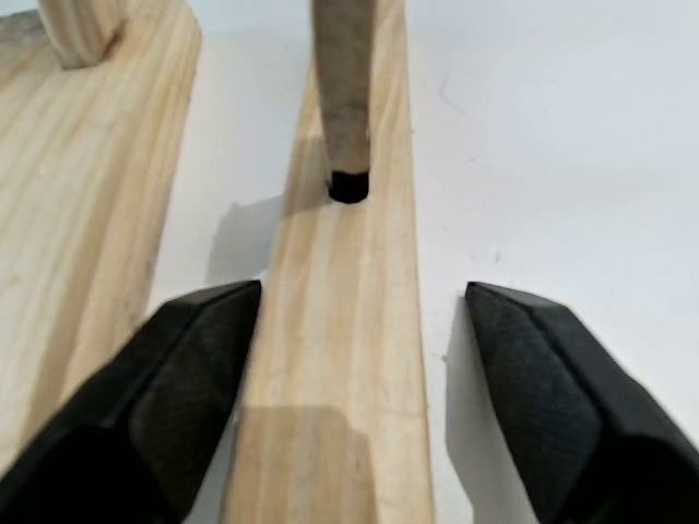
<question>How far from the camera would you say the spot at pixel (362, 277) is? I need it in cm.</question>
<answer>8.4</answer>
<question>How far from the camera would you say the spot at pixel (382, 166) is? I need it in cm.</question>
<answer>9.8</answer>
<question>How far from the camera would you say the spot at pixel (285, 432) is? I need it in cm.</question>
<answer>6.8</answer>
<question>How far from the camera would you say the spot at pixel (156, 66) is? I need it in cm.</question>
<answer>12.9</answer>
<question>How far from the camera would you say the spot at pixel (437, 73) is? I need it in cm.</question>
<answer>14.9</answer>
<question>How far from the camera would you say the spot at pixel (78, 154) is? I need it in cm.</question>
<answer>10.4</answer>
